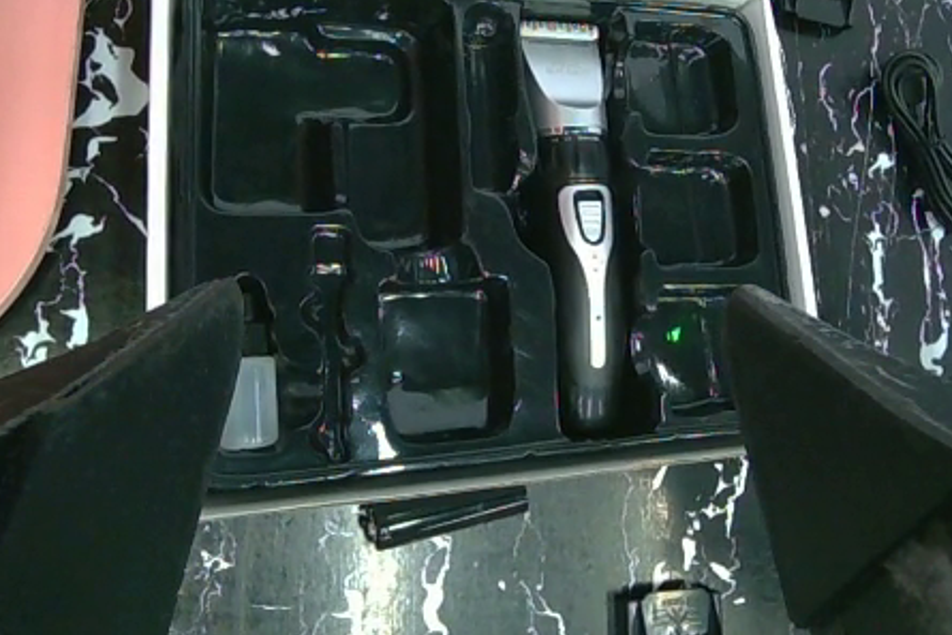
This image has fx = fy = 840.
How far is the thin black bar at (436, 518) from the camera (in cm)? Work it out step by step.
Real span ≈ 7.2 cm
Edges: (361, 529), (526, 505)
Span in the image = √((526 − 361)² + (529 − 505)²) = 167 px
Distance from the camera = focal length × real span ÷ span in the image = 840 × 7.2 ÷ 167 = 36.2 cm
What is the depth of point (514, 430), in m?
0.319
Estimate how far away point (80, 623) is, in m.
0.092
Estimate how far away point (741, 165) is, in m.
0.382
